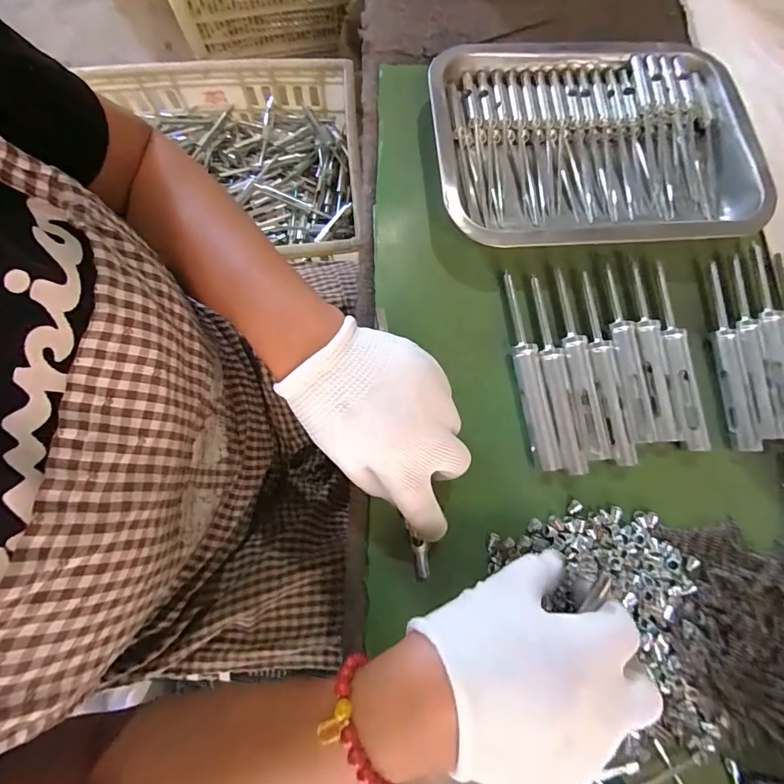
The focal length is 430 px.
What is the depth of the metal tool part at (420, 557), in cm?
28.1
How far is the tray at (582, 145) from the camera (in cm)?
35.7
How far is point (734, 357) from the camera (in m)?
0.320
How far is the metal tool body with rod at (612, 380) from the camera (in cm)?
32.1
